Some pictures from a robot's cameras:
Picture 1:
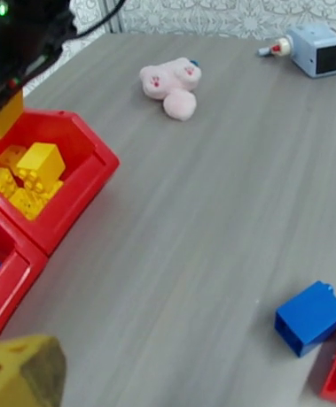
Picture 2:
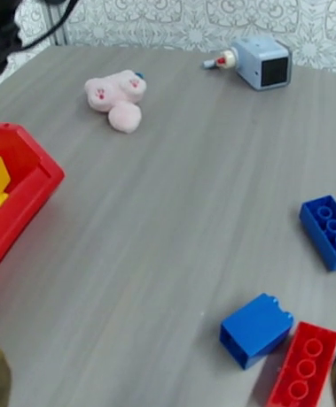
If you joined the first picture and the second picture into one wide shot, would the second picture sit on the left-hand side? No.
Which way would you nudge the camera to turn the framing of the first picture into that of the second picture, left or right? Right.
